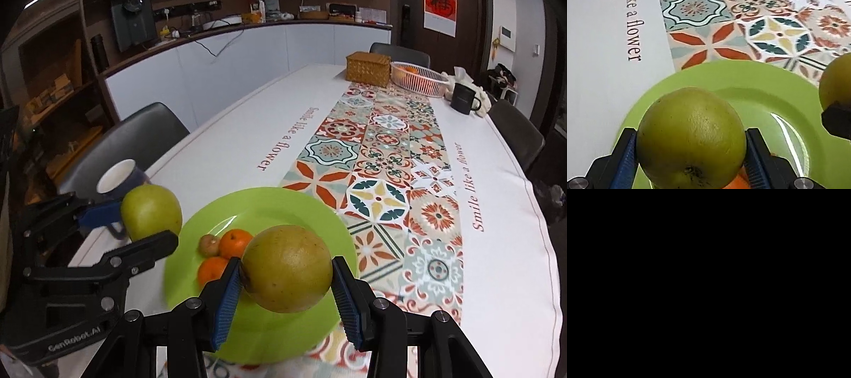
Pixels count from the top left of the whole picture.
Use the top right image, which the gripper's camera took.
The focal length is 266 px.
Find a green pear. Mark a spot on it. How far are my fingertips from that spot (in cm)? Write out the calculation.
Where the fingertips would meet: at (690, 136), depth ≈ 13.1 cm
Green pear: at (691, 140), depth ≈ 9.5 cm
Forward = object depth - fingertip depth = 9.5 - 13.1 = -3.6 cm
Right of the fingertips ≈ 0.0 cm
Down from the fingertips ≈ -0.8 cm
Straight-line distance = √(forward² + right² + down²) = √((-3.6)² + 0.0² + (-0.8)²) = 3.7 cm
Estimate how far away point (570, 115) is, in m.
0.275
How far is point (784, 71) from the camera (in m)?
0.273
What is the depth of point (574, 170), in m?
0.228
